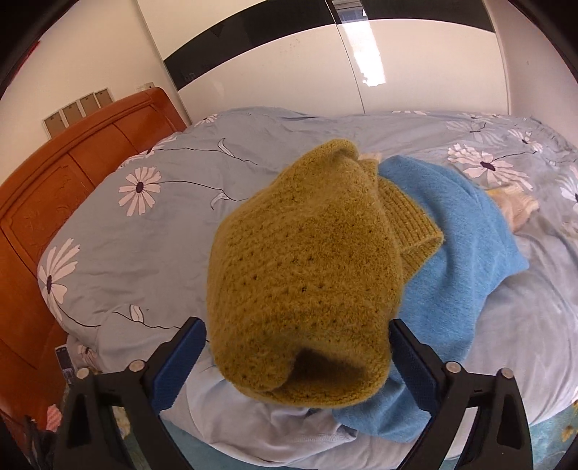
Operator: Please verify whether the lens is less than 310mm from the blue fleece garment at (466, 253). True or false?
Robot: True
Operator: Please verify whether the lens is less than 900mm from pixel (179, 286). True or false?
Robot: True
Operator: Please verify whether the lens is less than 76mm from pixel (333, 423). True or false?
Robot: False
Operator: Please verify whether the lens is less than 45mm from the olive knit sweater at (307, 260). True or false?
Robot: False
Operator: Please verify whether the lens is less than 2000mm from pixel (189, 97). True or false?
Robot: True
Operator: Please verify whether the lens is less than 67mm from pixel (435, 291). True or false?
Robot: False
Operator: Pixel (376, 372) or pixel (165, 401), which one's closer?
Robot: Pixel (165, 401)
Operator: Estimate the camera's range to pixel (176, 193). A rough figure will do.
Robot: Roughly 531mm
